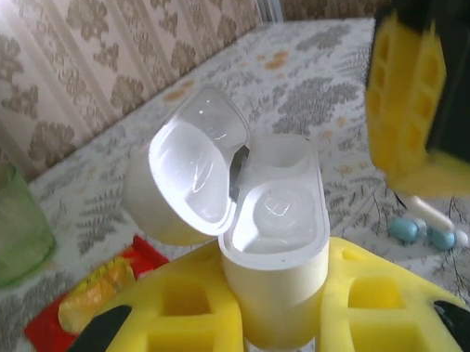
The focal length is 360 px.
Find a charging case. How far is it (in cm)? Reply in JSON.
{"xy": [273, 233], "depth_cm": 6.8}
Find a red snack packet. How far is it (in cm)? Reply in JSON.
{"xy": [44, 331], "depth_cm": 26.8}
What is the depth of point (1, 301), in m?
0.320
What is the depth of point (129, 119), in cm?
58.2
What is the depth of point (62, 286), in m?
0.318
